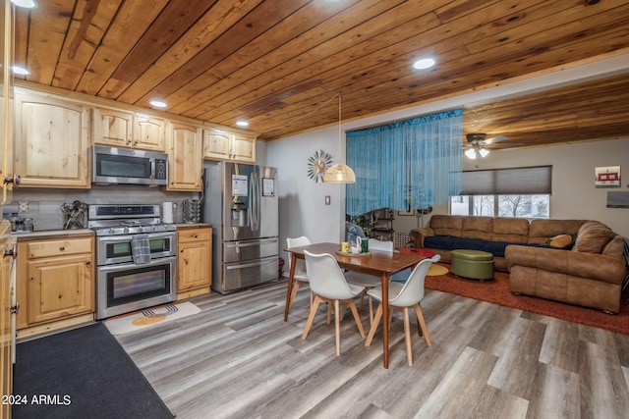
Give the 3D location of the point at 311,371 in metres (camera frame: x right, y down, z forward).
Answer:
(-0.03, 1.21, 2.16)

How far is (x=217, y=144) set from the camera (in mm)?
4352

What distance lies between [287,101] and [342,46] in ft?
4.33

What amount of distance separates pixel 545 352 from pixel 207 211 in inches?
160

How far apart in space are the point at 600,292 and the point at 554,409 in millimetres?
2336

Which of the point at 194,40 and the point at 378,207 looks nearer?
the point at 194,40

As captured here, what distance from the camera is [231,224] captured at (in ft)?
13.0

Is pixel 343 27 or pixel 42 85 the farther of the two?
pixel 42 85

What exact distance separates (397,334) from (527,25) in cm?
264

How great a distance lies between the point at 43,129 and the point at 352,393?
3738 mm

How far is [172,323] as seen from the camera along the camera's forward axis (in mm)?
2994

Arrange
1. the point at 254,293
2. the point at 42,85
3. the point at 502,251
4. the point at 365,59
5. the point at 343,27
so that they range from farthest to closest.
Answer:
the point at 502,251, the point at 254,293, the point at 42,85, the point at 365,59, the point at 343,27

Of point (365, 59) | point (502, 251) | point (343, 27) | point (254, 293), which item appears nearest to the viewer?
point (343, 27)

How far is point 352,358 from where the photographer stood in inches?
92.0

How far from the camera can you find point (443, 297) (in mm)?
3850

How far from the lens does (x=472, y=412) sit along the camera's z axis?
1.75 meters

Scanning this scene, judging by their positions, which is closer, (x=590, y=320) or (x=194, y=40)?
(x=194, y=40)

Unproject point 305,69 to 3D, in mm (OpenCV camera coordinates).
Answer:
(-82, -1237, 2551)

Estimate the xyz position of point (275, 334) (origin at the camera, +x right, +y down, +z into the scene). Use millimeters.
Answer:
(-368, 1183, 2746)

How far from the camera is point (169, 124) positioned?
12.5 feet

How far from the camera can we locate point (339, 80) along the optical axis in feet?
9.21

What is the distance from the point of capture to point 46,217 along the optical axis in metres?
3.17

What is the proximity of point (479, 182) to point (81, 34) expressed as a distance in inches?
290
